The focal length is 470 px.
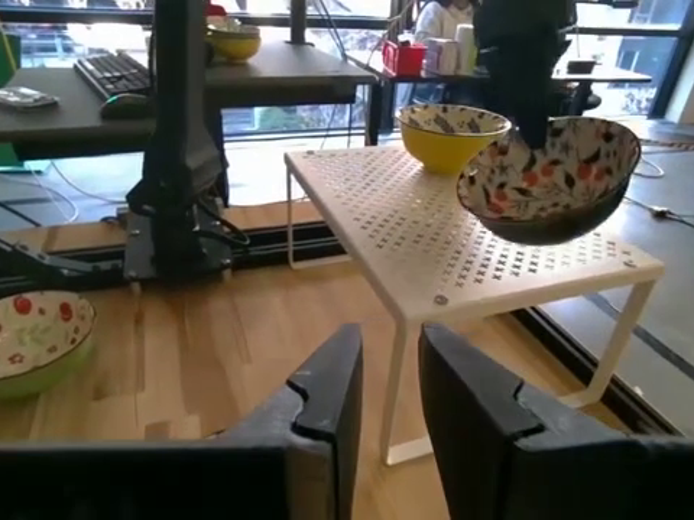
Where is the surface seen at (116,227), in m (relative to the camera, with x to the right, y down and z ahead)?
(-0.331, -0.047, 0.673)

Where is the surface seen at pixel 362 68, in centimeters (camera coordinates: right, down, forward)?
(3.5, -44.7, 109.4)

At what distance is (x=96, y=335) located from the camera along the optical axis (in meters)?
0.49

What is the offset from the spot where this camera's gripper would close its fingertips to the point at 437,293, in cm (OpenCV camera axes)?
(4.9, 0.4, 20.7)

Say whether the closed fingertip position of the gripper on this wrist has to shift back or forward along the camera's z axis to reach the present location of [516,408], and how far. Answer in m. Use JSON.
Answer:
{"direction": "back", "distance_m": 0.043}

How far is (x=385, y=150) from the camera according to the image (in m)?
0.56

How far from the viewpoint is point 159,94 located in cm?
46.5

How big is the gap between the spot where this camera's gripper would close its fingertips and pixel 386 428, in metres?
0.27

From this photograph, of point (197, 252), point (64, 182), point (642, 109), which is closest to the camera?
point (197, 252)

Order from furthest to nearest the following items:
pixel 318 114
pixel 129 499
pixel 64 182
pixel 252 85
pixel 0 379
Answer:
pixel 318 114 > pixel 64 182 > pixel 252 85 > pixel 0 379 > pixel 129 499

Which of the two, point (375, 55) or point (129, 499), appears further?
point (375, 55)

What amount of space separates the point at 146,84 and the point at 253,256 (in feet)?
2.12

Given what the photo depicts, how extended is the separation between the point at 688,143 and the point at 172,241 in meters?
4.64

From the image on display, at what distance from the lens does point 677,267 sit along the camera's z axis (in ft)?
7.62

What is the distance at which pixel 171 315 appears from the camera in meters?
0.52

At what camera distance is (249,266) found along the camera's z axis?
0.61 m

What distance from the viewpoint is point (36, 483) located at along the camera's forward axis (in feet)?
0.11

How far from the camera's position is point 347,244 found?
37.6 centimetres

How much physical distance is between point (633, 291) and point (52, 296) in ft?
1.76

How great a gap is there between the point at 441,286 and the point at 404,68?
207.7 cm

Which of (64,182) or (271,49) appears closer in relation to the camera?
(271,49)

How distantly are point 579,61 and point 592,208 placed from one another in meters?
2.80

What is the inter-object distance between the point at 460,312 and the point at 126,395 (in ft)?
1.02

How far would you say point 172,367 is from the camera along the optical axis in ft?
1.49

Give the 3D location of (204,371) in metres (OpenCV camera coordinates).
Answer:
(-0.138, 0.108, 0.453)

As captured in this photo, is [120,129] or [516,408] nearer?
[516,408]

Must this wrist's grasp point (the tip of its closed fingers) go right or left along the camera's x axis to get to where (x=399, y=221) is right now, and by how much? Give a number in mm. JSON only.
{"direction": "right", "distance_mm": 34}
